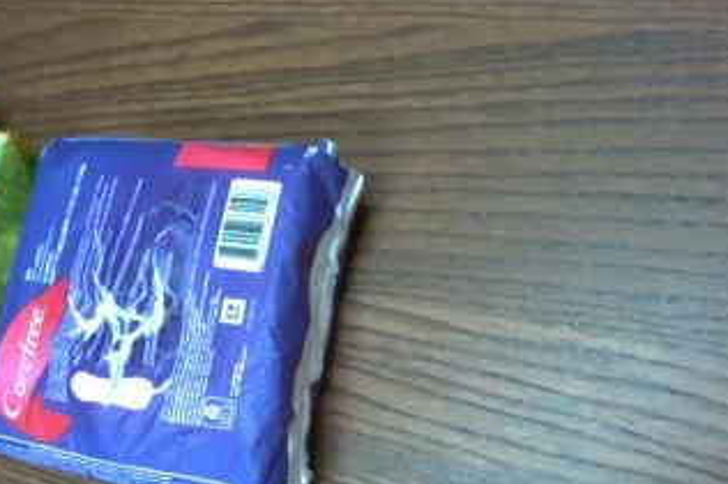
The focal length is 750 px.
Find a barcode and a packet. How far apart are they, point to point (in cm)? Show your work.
Barcode: at (254, 194), depth ≈ 25.9 cm
Packet: at (167, 309), depth ≈ 25.7 cm
Offset in the image plane ≈ 5.0 cm
Depth offset = 25.9 - 25.7 = 0.2 cm
Distance = √(offset in the image plane² + depth offset²) = √(5.0² + 0.2²) = 5.0 cm
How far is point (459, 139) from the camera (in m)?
0.300
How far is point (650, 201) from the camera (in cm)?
27.2
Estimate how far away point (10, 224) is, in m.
0.322
